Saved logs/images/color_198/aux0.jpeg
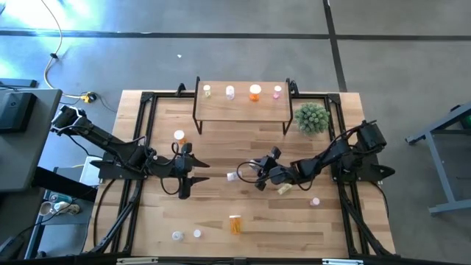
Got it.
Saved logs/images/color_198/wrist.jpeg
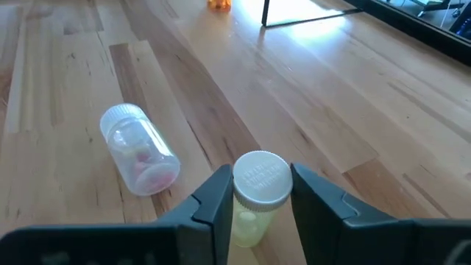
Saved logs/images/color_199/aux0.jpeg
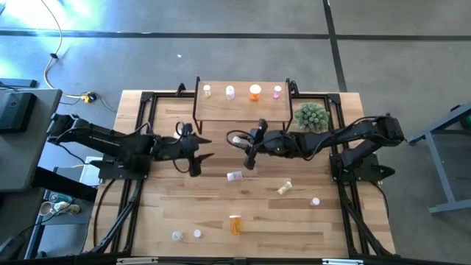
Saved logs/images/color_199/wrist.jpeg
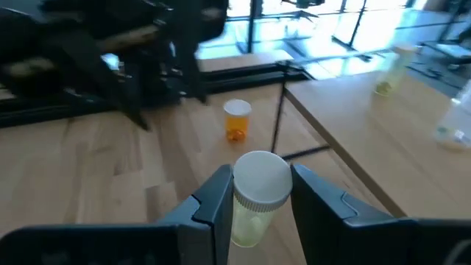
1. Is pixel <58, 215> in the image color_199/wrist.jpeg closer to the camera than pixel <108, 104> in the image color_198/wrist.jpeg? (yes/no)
No.
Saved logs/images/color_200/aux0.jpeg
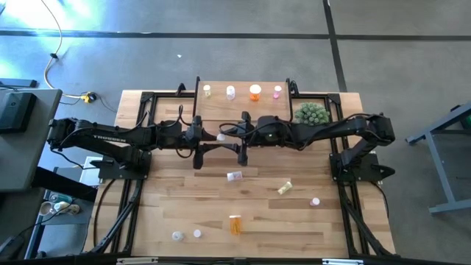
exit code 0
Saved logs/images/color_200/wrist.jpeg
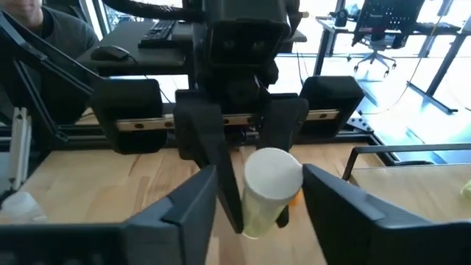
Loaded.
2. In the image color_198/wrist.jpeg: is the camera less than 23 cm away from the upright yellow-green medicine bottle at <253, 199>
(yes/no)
Yes.
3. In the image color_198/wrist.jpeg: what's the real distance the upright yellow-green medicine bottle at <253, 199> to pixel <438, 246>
~6.3 cm.
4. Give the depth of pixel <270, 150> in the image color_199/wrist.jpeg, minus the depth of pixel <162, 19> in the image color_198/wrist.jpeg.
10.2 cm.
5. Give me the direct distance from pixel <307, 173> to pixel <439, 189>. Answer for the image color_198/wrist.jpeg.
~15.3 cm.
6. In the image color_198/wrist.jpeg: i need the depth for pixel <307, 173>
~9.4 cm.
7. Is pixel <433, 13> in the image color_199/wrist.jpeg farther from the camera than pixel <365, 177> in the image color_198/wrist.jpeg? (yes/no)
Yes.
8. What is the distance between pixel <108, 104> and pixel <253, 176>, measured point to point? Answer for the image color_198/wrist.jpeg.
~17.1 cm.
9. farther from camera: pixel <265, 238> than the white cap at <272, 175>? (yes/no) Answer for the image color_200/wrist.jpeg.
Yes.
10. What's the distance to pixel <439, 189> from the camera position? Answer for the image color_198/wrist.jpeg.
~17.9 cm.
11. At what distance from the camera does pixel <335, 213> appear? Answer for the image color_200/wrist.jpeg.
~7.6 cm.
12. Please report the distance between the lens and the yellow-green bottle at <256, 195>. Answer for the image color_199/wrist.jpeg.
~9.3 cm.
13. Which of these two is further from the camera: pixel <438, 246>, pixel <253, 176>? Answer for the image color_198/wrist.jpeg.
Pixel <253, 176>.
